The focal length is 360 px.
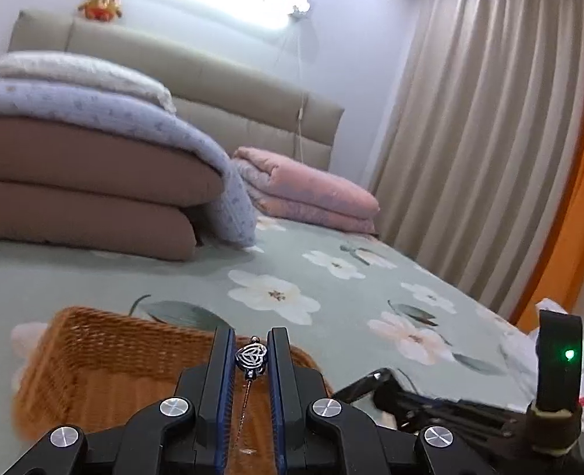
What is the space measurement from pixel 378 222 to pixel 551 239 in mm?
1201

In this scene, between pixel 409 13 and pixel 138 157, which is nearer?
pixel 138 157

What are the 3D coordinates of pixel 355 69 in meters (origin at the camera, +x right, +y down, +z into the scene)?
(0.456, -1.147, 2.253)

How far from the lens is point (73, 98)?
498mm

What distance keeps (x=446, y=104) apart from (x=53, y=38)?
7.100 ft

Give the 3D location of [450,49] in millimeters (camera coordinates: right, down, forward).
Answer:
(1062, -1214, 1954)

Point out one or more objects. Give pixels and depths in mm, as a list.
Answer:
- small silver charm [251,356]: 131 mm

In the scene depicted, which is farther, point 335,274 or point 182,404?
point 335,274

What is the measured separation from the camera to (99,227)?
22.76 inches

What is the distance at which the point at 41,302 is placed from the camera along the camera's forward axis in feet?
1.277

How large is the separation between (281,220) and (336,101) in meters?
1.238

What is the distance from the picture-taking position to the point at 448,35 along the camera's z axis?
6.524ft

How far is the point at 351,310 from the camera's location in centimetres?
76.2

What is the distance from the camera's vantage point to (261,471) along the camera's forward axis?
22.5 cm

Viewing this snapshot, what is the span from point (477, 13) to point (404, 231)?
1537 millimetres

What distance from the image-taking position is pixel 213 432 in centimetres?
6.9

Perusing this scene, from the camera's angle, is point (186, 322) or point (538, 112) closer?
point (186, 322)

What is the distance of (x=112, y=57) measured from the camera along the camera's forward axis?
1339mm
